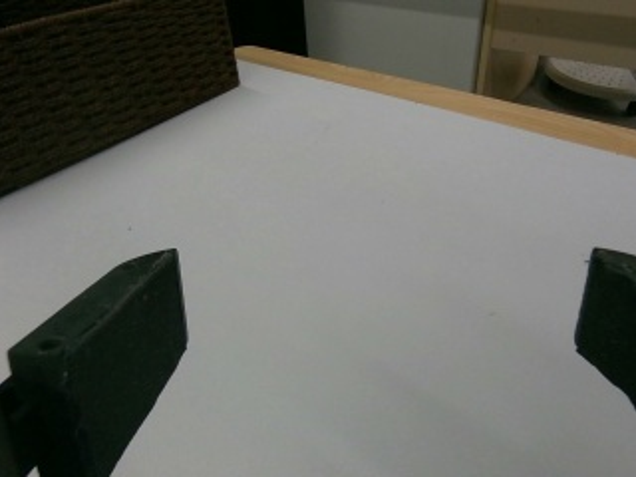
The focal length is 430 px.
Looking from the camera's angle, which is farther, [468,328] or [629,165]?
[629,165]

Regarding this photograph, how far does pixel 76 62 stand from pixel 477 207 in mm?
376

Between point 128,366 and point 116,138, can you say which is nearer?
point 128,366

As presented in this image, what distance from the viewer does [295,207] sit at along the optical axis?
1.132 ft

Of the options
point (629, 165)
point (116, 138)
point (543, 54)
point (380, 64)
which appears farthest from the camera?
point (380, 64)

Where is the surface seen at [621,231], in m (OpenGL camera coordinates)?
(0.208, 0.005, -0.284)

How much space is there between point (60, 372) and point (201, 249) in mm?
265

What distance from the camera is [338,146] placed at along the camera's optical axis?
0.41m

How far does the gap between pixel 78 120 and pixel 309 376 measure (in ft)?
1.14

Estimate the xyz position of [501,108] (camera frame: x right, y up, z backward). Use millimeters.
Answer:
(208, 147, -475)

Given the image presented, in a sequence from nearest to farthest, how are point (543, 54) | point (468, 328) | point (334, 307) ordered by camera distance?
point (468, 328) < point (334, 307) < point (543, 54)

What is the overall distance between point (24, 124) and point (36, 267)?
149 millimetres

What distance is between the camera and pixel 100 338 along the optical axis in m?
0.07

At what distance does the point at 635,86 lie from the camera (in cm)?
150.3

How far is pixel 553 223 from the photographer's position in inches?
11.72

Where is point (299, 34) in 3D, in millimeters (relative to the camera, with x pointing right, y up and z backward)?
(-60, 666, -1412)

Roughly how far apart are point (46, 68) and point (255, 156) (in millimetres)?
193

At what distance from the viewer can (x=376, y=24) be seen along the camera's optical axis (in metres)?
1.54

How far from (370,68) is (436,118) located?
4.398 feet

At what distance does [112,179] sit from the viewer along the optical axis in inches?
16.06

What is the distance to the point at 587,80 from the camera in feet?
5.06

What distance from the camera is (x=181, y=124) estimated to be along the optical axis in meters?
0.48
